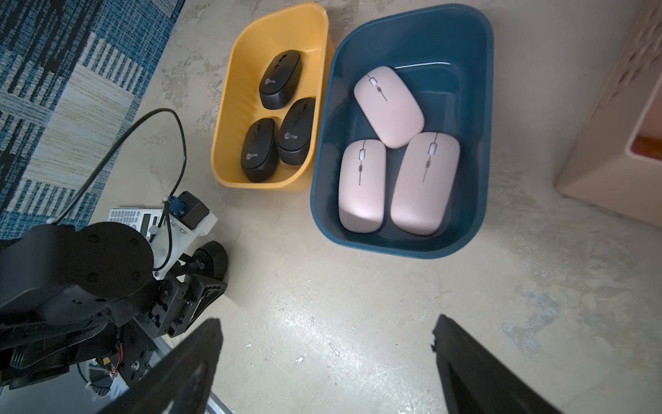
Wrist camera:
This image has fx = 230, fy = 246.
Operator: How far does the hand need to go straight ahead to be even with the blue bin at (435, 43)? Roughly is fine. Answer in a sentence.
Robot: The forward distance from the fingertips along the approach axis to the blue bin at (435, 43) is 27 centimetres.
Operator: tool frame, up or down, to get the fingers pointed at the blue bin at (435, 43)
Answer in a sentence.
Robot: In the gripper's own frame, the vertical direction toward the blue bin at (435, 43) is up.
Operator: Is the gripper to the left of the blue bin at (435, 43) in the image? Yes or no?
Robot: yes
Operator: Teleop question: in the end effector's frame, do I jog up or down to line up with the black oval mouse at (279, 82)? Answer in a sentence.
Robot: In gripper coordinates, pointing straight at the black oval mouse at (279, 82) requires the gripper to move up.
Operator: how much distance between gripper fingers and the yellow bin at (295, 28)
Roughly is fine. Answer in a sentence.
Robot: The straight-line distance between the gripper tips and the yellow bin at (295, 28) is 39 centimetres.
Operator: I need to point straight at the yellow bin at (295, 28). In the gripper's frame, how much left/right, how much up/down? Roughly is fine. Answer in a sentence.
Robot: To line the gripper up with the yellow bin at (295, 28) in its own frame, it should move 5 centimetres to the left and 15 centimetres up.
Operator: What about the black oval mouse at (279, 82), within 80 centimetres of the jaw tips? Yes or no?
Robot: yes
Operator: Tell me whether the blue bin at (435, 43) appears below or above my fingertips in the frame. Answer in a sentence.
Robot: The blue bin at (435, 43) appears above the fingertips in the frame.
